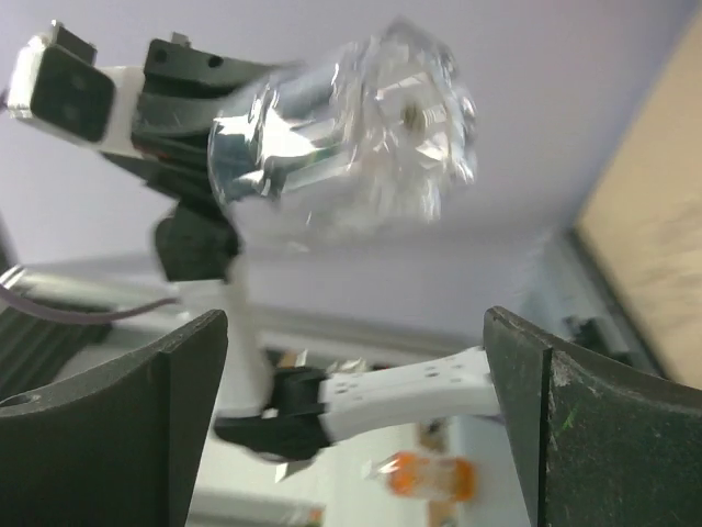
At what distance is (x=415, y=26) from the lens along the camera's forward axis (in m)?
0.519

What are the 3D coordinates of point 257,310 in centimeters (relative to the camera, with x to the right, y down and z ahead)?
(-19.8, 8.0, 84.3)

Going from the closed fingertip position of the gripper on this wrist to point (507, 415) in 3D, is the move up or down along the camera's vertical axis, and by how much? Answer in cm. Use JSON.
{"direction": "down", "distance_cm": 2.7}

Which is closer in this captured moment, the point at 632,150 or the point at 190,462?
the point at 190,462

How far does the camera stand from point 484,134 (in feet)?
1.968

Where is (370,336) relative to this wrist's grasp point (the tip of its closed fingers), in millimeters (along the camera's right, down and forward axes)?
(25, 116, 702)

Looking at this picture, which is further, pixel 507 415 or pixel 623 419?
pixel 507 415

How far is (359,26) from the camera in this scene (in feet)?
1.714

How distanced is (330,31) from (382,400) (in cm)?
43.9

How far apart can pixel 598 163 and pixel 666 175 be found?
15.6 centimetres

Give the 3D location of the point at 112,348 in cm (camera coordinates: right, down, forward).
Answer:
(-184.2, 59.3, 319.7)

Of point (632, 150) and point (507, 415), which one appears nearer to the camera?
point (507, 415)

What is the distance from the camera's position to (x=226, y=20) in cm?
51.9

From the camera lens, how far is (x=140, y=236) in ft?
2.411

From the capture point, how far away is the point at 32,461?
0.062 meters

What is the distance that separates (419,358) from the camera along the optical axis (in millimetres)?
832

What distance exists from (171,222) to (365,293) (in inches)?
19.48

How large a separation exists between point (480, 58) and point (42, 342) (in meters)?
3.151

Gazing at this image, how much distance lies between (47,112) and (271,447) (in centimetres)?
37.9

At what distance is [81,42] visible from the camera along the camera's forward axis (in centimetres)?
24.0

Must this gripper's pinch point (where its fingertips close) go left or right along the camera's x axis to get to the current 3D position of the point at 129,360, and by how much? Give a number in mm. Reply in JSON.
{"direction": "left", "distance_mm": 50}

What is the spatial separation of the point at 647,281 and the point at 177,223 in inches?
19.03

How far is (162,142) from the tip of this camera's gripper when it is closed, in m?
0.168

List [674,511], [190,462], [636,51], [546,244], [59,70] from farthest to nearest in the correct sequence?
[546,244], [636,51], [59,70], [190,462], [674,511]

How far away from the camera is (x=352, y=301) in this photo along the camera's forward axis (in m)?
0.819

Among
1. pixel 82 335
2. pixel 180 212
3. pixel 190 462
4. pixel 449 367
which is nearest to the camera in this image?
pixel 190 462

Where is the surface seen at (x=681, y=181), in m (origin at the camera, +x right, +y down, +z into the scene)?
(0.336, -0.091, 0.442)
